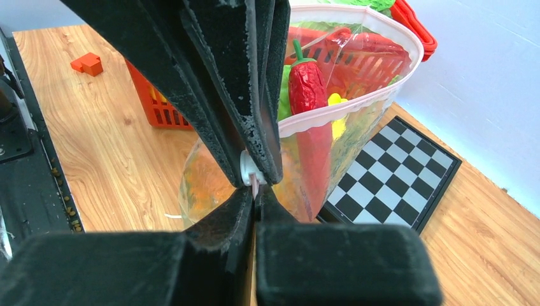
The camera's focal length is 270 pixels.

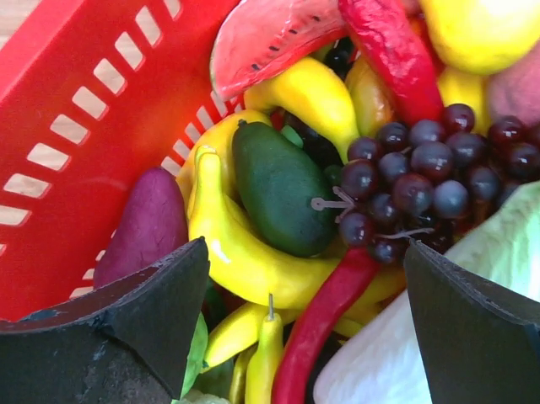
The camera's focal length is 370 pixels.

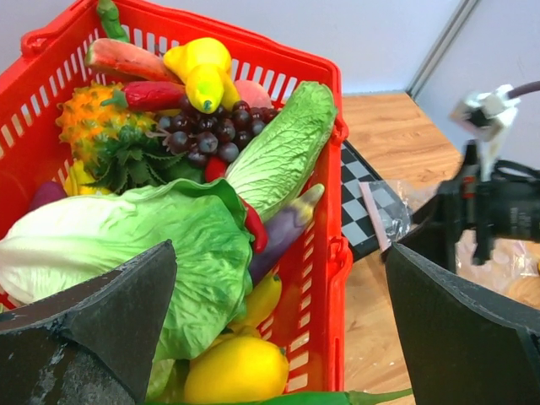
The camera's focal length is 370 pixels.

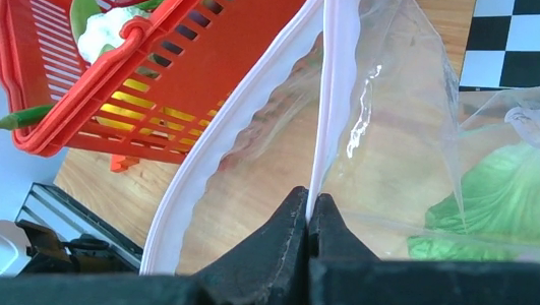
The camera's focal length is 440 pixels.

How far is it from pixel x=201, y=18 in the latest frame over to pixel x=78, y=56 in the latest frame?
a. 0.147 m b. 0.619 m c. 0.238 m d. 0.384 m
c
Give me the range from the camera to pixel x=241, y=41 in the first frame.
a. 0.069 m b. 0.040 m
a
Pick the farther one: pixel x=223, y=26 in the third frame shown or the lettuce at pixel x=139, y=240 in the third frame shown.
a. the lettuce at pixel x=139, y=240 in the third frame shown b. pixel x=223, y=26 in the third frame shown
b
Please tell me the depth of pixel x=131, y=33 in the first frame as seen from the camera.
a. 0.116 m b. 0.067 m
b
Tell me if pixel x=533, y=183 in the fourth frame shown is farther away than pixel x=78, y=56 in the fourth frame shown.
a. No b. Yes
a
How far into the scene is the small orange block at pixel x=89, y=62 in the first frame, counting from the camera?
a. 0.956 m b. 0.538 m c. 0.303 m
b
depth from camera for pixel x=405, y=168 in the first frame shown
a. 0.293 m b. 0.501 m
b
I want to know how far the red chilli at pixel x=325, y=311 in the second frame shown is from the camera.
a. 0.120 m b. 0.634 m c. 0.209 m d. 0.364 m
c
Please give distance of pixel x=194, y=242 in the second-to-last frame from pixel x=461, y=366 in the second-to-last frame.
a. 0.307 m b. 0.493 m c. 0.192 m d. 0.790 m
c
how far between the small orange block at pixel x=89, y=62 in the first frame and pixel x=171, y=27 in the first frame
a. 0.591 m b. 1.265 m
a
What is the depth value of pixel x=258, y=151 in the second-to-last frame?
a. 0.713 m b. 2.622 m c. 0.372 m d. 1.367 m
c
